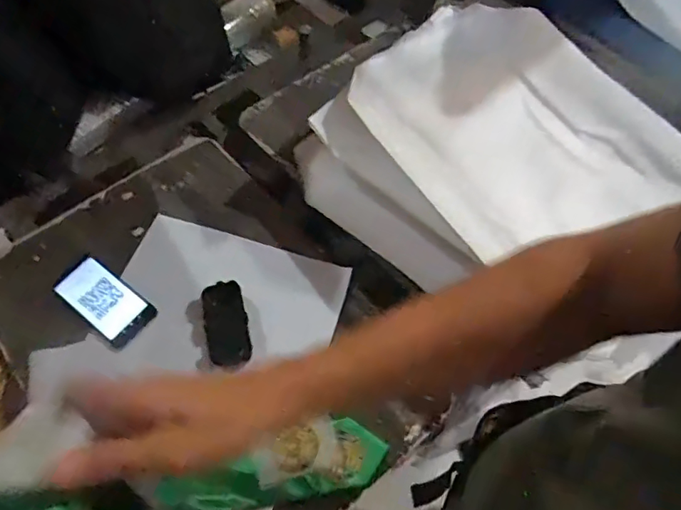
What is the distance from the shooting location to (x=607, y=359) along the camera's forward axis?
37.5 centimetres

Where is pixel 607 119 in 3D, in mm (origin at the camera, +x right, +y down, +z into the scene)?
(333, -170, 682)

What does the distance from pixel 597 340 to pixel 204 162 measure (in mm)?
606

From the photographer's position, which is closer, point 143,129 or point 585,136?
point 585,136

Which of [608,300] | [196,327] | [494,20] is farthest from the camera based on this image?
[494,20]

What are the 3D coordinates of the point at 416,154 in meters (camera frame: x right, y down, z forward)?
(0.089, -0.119, 0.633)

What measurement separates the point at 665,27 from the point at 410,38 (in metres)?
0.386

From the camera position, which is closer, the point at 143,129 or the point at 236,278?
the point at 236,278

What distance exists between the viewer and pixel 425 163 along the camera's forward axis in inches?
24.79

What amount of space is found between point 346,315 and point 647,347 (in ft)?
1.241

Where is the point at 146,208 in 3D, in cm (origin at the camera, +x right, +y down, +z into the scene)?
(-28.6, -6.9, 76.4)

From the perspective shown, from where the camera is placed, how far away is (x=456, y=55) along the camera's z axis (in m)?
0.721

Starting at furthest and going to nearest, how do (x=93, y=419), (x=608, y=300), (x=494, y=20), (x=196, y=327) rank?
1. (x=494, y=20)
2. (x=196, y=327)
3. (x=608, y=300)
4. (x=93, y=419)

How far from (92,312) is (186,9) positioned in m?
0.509

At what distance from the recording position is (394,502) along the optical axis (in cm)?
59.1

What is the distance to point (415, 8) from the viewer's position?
124.2cm

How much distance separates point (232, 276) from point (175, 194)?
0.173 m

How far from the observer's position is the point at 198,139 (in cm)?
83.2

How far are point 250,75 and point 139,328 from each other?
1.644ft

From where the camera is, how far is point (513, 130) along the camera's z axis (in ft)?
2.172

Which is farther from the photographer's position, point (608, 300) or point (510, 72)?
point (510, 72)

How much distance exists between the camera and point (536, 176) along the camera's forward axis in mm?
648

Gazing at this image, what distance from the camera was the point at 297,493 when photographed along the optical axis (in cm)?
57.8
